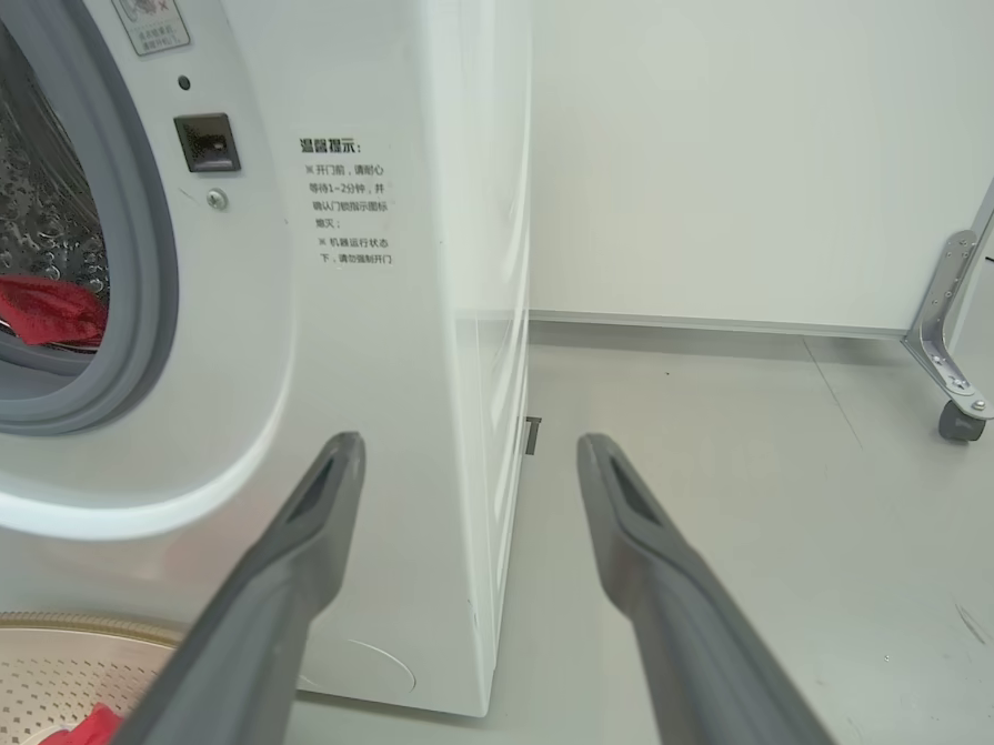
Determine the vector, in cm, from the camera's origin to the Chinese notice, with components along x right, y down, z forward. [-3.4, -6.9, 18.5]
